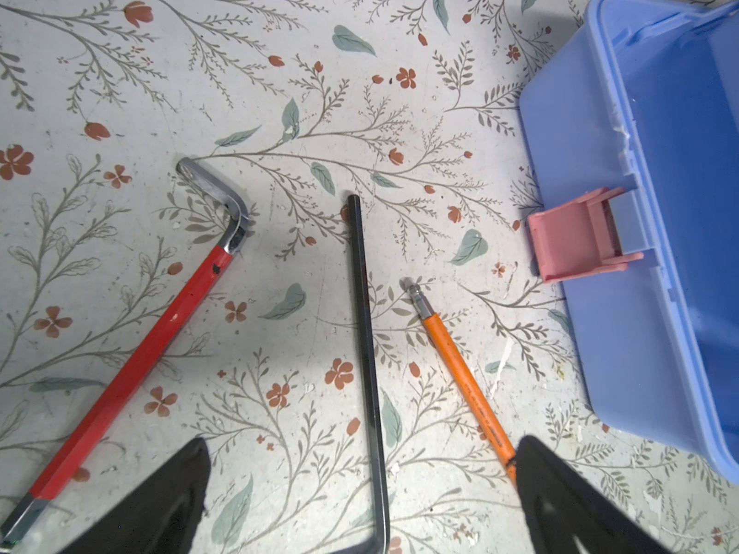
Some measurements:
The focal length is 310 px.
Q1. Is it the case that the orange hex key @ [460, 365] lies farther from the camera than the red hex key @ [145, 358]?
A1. Yep.

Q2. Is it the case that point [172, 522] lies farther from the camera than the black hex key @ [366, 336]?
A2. Nope.

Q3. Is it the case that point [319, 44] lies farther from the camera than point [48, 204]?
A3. Yep.

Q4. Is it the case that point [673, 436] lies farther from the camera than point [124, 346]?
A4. Yep.

